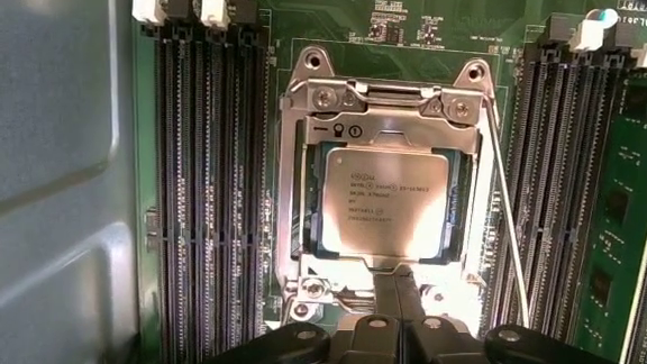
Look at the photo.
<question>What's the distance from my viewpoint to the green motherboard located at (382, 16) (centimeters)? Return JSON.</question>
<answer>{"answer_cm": 15.0}</answer>
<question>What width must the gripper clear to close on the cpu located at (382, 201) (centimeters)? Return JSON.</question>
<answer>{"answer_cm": 4.4}</answer>
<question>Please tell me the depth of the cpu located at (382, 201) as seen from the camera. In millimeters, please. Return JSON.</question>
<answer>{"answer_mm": 155}</answer>
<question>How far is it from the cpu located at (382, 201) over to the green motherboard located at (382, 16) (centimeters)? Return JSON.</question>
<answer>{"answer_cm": 6.3}</answer>
